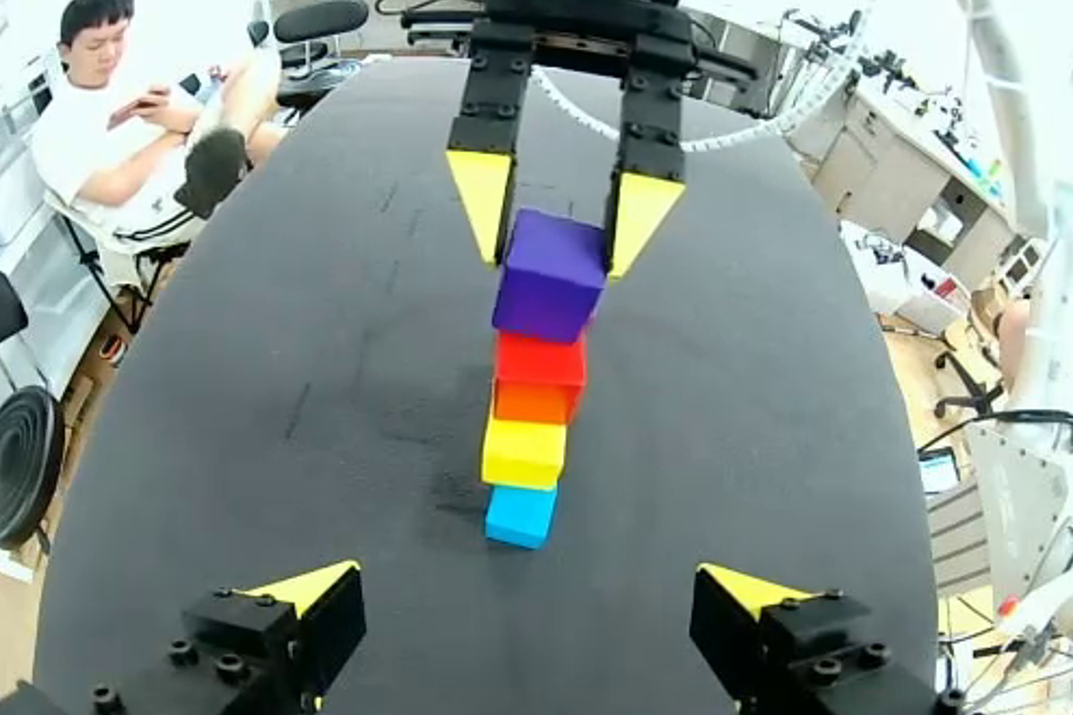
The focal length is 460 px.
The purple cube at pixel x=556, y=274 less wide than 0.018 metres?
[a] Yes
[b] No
b
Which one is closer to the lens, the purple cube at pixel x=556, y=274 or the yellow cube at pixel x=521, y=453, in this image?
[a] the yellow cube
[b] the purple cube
b
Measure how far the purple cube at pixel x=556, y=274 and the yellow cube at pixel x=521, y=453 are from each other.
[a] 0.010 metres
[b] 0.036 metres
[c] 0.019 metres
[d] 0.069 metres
d
